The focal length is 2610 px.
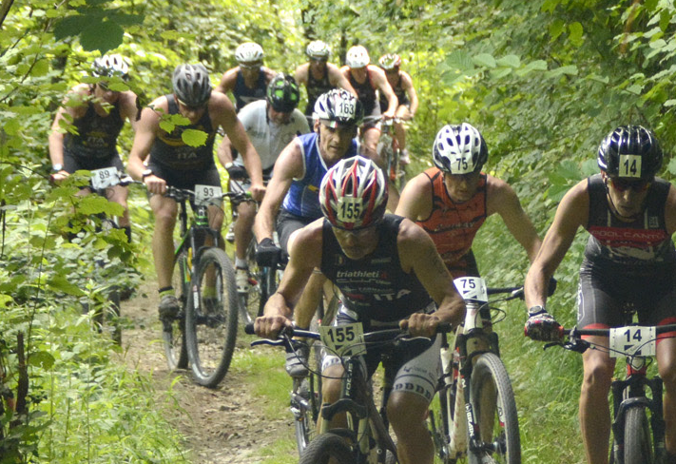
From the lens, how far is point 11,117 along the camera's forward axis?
990 cm

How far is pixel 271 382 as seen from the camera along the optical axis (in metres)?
22.4

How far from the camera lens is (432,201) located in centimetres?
1555

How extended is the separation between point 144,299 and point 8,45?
18.7 metres

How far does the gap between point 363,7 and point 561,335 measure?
1536cm

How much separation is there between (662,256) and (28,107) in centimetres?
464

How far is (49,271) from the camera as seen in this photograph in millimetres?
11366

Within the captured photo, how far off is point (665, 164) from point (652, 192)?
644 cm

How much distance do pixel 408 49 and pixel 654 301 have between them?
2489 cm

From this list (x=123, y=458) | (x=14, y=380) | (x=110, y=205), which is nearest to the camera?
(x=110, y=205)

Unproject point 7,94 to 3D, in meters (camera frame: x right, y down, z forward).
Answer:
(-1.25, -0.52, 9.96)

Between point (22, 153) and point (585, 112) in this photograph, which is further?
point (585, 112)

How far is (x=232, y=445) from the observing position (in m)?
19.9

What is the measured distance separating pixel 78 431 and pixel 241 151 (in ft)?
13.6

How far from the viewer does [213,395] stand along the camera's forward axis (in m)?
21.6

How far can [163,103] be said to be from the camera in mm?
19733

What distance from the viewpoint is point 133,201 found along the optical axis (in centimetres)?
2438

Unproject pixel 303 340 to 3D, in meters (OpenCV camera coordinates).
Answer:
(-0.18, 0.57, 13.64)

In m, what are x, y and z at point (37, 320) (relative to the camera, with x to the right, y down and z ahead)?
(-2.16, 0.64, 18.93)

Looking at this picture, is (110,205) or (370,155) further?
(370,155)

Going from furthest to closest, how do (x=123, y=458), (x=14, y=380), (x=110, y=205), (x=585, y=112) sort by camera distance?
(x=585, y=112), (x=123, y=458), (x=14, y=380), (x=110, y=205)

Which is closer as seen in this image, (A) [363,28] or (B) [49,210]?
(B) [49,210]

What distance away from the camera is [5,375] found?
11058 millimetres
